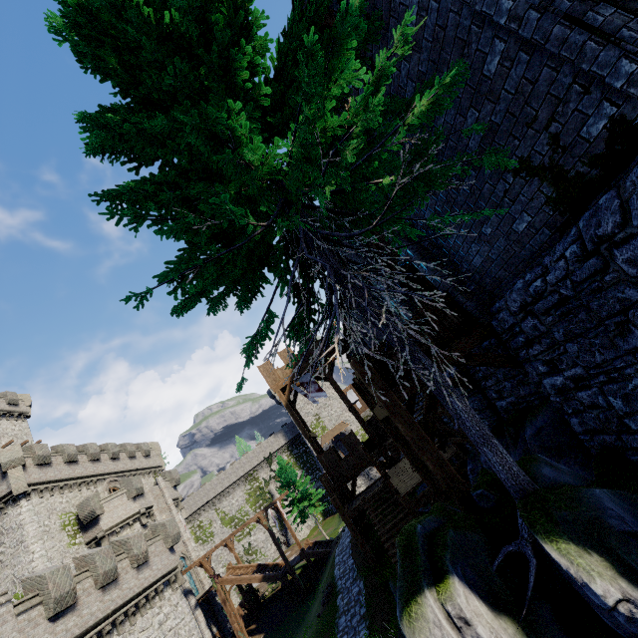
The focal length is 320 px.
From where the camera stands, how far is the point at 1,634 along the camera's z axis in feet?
42.2

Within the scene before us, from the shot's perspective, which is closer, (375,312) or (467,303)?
(375,312)

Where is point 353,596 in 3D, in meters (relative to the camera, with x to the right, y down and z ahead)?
(1.75, 14.14, 16.25)

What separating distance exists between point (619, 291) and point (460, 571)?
3953 mm

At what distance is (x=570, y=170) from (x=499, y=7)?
6.83 feet

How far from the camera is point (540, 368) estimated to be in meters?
5.98

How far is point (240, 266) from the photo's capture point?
5.36 meters

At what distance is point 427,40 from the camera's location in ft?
15.4

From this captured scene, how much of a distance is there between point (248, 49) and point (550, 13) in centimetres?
331

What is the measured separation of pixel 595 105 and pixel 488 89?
4.53 ft

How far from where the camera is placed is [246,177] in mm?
3875

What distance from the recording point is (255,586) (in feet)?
137

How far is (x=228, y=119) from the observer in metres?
4.55

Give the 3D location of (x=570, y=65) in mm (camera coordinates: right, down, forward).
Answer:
(2736, -2757, 3467)

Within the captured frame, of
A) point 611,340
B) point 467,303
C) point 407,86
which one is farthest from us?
point 467,303

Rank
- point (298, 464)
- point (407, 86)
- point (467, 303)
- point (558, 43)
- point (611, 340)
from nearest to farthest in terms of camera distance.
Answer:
point (558, 43) → point (611, 340) → point (407, 86) → point (467, 303) → point (298, 464)

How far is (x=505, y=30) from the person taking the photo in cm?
379

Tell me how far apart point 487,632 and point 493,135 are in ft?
20.4

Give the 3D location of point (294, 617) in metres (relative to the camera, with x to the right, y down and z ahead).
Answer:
(-1.91, 23.31, 24.91)

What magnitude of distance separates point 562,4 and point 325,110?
2633 mm

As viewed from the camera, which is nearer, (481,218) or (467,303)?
(481,218)

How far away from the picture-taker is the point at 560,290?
480 cm

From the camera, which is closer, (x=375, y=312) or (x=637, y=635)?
(x=637, y=635)
